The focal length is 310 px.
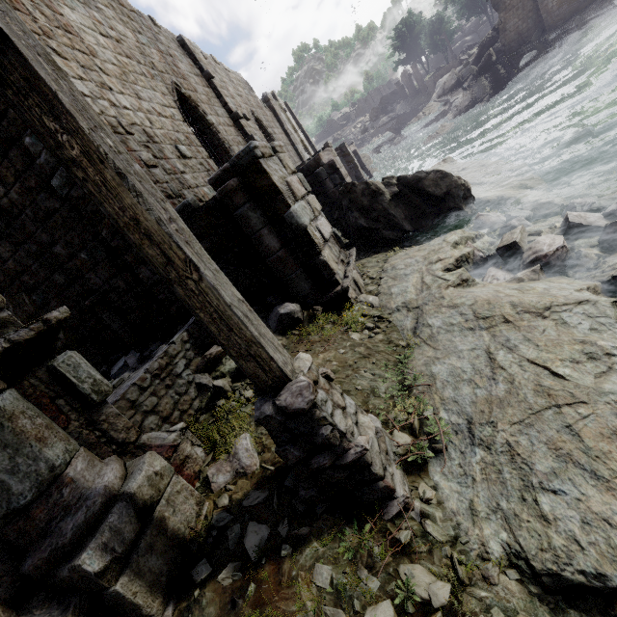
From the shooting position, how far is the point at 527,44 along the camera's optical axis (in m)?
29.8

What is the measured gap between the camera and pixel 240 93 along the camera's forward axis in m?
17.3

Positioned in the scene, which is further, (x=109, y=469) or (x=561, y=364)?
(x=561, y=364)

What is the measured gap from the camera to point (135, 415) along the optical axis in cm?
391

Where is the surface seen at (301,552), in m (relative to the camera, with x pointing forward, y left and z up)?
(2.44, 0.06, -1.93)

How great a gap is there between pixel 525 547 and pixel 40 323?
434cm

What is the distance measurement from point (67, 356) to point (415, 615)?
3.65m

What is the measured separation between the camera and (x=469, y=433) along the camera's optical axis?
306 cm

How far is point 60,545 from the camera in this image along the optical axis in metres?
2.20

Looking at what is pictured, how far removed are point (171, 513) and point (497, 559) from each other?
263 cm

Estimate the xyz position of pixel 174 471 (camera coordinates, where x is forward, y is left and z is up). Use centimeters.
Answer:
(300, 130, -159)

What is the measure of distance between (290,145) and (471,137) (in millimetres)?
13018

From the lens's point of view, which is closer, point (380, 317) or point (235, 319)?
point (235, 319)

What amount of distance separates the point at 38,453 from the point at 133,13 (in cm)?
1348

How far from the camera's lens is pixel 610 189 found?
722 centimetres

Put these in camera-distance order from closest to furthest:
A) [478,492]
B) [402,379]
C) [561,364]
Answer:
[478,492], [561,364], [402,379]

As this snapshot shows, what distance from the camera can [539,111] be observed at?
59.1 feet

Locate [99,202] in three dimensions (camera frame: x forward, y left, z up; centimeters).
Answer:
(200, 135, 68)

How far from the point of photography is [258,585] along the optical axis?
233 cm

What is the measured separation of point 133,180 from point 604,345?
4236 mm

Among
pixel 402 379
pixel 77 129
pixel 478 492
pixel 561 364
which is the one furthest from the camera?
pixel 402 379

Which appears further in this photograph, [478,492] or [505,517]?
[478,492]

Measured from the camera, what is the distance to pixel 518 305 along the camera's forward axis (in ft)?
13.3
